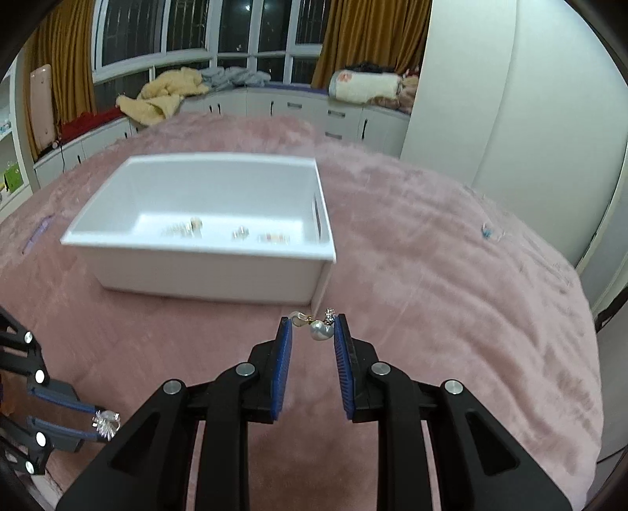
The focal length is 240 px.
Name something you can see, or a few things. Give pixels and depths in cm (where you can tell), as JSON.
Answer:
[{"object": "pink fluffy blanket", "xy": [432, 275], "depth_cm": 31.1}, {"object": "silver brooch", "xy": [106, 423]}, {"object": "pearl earring", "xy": [321, 329], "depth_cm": 12.8}, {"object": "white open box", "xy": [196, 248], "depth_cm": 17.7}]

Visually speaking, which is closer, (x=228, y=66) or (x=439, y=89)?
(x=439, y=89)

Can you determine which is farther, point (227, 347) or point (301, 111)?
point (301, 111)

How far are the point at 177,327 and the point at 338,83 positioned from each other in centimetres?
158.2

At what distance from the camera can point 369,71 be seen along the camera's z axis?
113.8 centimetres

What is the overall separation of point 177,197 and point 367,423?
0.377 meters

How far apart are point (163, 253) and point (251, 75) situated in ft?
6.848

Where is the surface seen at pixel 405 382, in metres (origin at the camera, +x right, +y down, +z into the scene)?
(0.036, 0.048, 0.082)

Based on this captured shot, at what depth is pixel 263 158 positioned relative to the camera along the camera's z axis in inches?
11.79

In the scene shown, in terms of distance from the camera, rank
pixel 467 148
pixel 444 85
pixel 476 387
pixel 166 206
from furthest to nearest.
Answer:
pixel 467 148 > pixel 444 85 > pixel 166 206 > pixel 476 387

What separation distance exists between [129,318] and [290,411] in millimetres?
209

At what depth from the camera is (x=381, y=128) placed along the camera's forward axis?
4.251ft

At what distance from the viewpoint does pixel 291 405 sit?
0.189 meters

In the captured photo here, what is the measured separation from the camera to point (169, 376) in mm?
186

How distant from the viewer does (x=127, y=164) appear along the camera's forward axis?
253mm

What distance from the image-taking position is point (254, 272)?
21.6cm

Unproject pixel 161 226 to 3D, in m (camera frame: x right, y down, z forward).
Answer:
(-0.236, -0.053, 0.317)

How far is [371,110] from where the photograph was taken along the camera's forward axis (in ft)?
4.111
